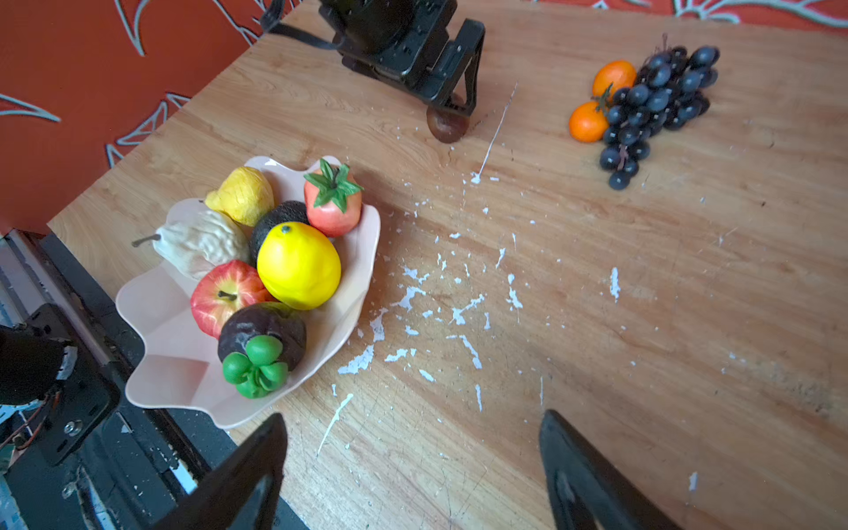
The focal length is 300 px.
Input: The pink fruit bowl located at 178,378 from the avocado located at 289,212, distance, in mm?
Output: 166 mm.
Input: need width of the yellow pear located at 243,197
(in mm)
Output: 51 mm.
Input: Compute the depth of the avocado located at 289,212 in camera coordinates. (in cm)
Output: 30.0 cm.
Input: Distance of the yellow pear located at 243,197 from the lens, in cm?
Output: 29.4 cm.
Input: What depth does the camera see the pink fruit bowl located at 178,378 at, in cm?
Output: 25.6 cm.
